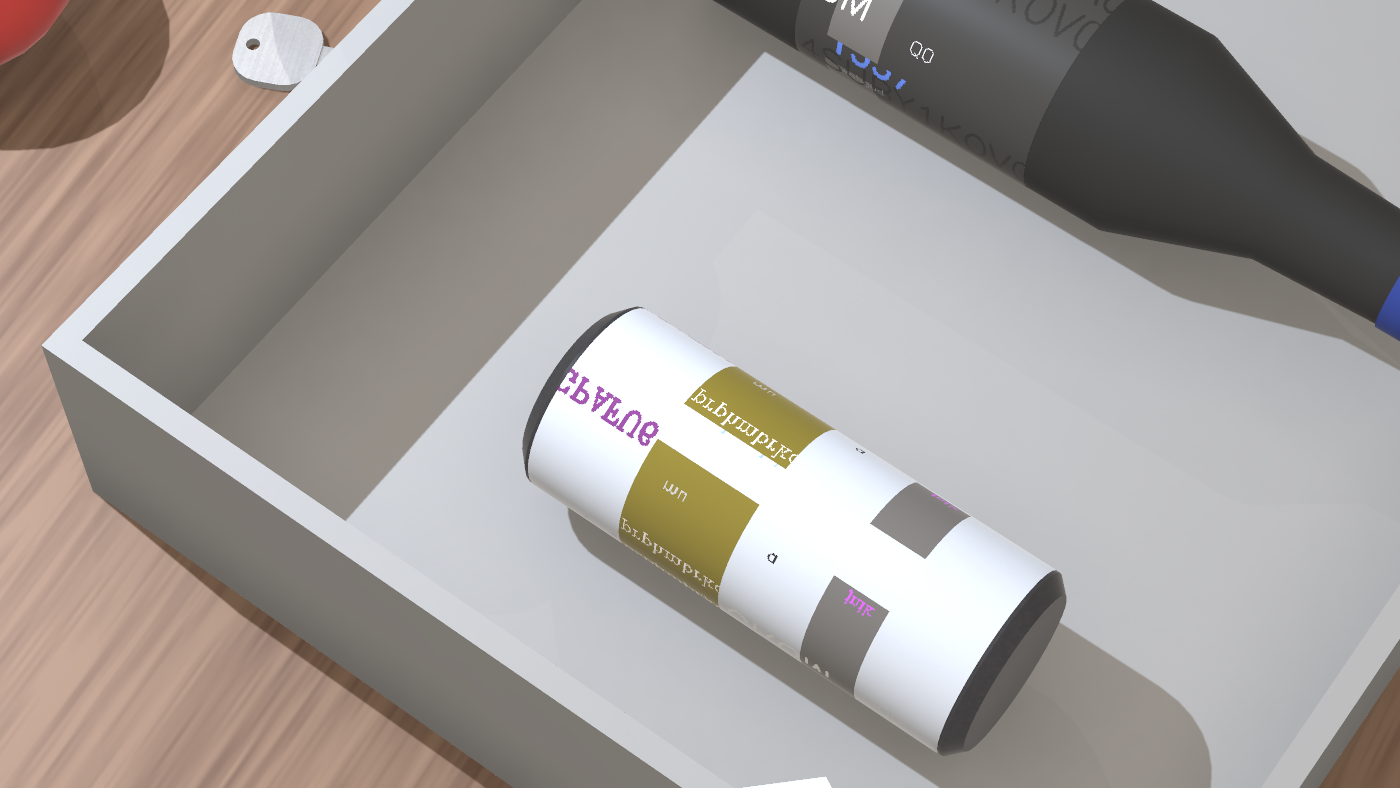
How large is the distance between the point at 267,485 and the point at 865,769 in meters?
0.165

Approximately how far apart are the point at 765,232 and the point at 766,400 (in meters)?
0.093

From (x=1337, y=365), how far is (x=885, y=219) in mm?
128

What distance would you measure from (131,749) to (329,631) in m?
0.058

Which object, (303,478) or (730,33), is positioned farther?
(730,33)

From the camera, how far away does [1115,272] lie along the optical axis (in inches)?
31.63

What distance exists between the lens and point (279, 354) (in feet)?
2.581

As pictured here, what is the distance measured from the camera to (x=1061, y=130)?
2.527ft

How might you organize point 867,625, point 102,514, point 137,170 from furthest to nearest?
point 137,170 > point 102,514 > point 867,625

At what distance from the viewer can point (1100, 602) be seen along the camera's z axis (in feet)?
2.474

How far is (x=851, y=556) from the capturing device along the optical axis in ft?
2.302

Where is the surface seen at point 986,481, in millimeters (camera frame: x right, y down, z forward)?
(75, 23, 771)

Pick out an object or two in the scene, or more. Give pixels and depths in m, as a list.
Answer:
- key (278,51): 0.836 m

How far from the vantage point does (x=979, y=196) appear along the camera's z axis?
0.815 metres

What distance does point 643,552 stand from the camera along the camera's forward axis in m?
0.733

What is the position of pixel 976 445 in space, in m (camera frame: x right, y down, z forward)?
(0.073, 0.014, 0.776)

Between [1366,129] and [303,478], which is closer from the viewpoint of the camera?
[303,478]

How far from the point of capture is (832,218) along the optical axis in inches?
31.92
